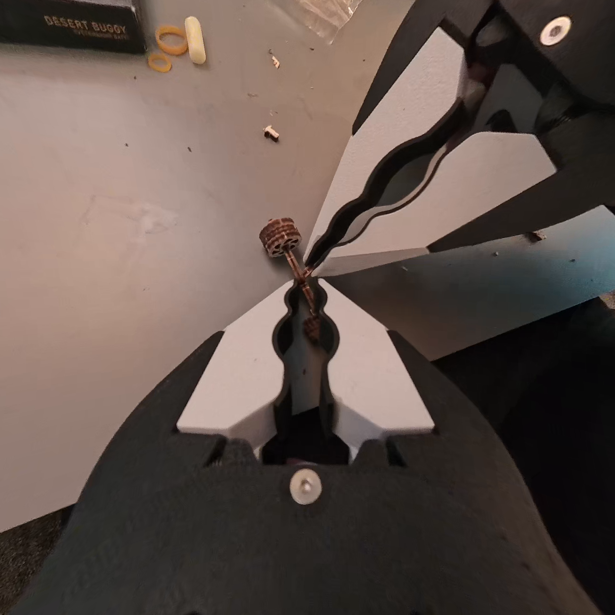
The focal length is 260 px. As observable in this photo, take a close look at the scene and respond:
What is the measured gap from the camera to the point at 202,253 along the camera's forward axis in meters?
0.147

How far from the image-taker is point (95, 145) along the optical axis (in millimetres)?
146

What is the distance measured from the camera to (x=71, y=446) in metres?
0.115

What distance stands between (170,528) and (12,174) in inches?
7.42

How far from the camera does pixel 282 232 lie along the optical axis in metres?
0.139

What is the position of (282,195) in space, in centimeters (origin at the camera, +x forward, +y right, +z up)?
(16.7, -1.6, 7.3)

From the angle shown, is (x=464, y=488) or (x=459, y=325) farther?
(x=459, y=325)

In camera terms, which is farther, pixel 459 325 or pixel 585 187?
pixel 459 325

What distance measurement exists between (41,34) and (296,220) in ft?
0.572

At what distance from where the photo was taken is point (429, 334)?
170 millimetres

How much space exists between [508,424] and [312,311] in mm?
145

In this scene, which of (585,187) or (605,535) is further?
(605,535)

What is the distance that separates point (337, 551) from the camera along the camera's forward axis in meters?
0.041

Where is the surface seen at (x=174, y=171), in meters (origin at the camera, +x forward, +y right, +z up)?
(0.153, -0.079, 0.081)

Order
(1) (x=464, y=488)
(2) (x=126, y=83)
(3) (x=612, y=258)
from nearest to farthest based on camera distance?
(1) (x=464, y=488)
(2) (x=126, y=83)
(3) (x=612, y=258)

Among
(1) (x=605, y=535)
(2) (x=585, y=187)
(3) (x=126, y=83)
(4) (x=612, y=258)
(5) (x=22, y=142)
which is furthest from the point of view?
(4) (x=612, y=258)

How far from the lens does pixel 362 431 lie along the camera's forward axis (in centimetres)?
6.5

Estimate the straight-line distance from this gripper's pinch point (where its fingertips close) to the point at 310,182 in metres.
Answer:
0.073

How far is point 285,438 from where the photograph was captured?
13.7cm

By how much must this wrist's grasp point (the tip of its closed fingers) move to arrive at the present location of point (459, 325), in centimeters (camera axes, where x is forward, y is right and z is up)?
(2.6, 10.5, -2.8)

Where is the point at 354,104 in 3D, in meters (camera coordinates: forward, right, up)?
(0.198, 0.036, 0.156)

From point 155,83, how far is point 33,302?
14.8 cm

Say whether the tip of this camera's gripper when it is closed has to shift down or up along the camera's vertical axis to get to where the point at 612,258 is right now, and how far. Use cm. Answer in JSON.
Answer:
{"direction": "up", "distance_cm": 2.9}

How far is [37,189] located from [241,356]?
150 millimetres

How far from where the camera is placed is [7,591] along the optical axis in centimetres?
57.7

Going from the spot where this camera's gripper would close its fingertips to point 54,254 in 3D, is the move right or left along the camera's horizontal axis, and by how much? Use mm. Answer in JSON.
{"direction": "left", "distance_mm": 127}

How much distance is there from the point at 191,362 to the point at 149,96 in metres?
0.177
